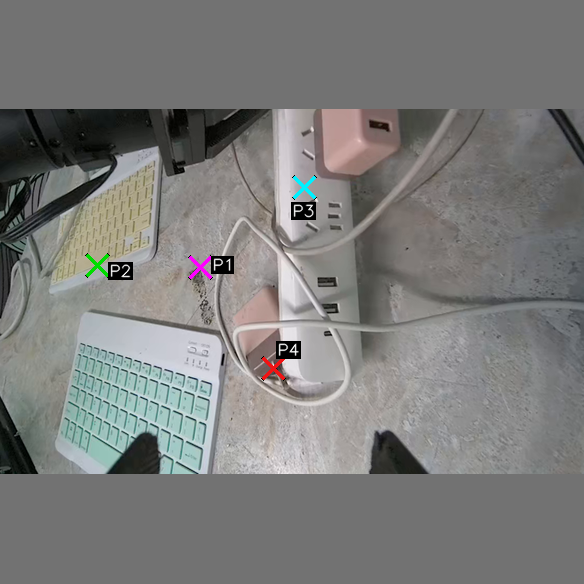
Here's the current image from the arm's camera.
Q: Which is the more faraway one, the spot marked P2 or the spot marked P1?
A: The spot marked P2.
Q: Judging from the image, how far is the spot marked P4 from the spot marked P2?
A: 29.9 cm.
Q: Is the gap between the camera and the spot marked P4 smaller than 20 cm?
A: No.
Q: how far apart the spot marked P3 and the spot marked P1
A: 15.0 cm.
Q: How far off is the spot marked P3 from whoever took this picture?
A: 20.4 cm.
